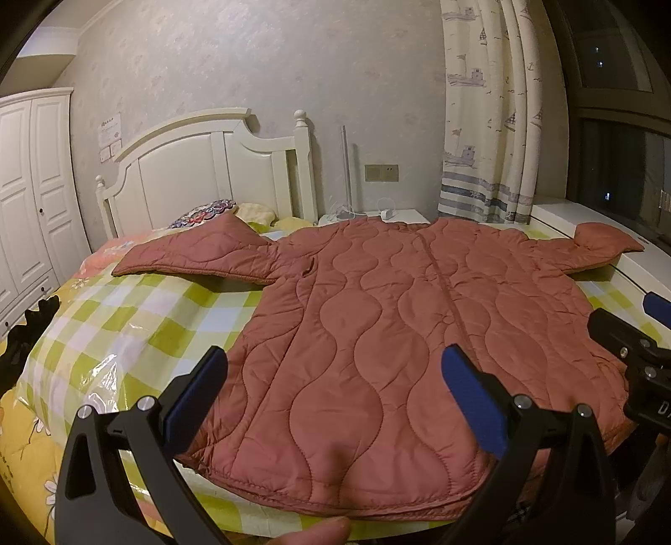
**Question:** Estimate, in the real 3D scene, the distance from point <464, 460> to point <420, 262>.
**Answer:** Looks like 31.1 centimetres.

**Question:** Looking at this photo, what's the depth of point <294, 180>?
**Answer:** 113.7 centimetres or so.

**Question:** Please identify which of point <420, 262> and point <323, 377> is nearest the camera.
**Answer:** Point <323, 377> sits closer.

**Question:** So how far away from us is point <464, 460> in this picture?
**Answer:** Depth: 13.2 centimetres.

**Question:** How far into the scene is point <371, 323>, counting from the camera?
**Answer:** Maybe 28.6 centimetres.

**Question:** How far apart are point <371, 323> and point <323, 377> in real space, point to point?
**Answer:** Approximately 9.0 centimetres.

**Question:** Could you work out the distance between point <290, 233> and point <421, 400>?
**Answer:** About 46.7 centimetres, straight-line.

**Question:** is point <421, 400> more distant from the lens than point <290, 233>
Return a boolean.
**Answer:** false

